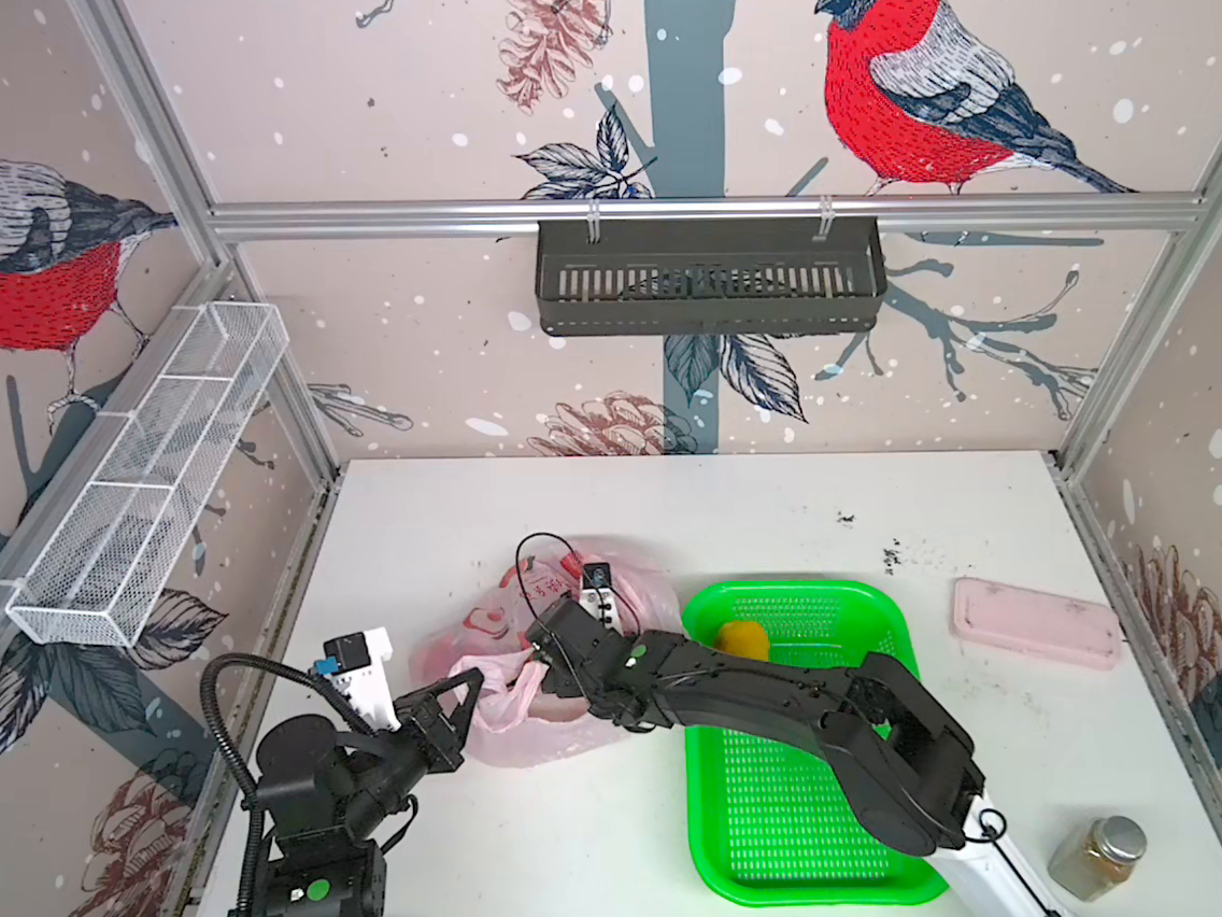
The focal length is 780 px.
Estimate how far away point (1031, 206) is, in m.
0.96
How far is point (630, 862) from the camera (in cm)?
85.6
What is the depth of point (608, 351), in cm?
115.2
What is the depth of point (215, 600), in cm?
100.0
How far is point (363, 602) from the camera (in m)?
1.09
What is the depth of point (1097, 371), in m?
1.17
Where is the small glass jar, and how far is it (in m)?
(1106, 858), 0.753 m
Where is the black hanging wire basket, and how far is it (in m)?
(595, 277), 0.974 m
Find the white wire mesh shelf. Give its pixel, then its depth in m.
(99, 573), 0.718 m
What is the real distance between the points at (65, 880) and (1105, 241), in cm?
137.2
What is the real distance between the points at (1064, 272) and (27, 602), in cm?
122.0
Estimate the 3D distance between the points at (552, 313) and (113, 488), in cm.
48.8
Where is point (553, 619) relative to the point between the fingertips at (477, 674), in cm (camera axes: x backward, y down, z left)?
1.8, -5.6, -7.7
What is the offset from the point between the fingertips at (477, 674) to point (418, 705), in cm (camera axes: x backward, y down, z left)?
9.8, 0.8, 2.6
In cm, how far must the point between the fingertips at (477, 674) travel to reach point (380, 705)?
10.7
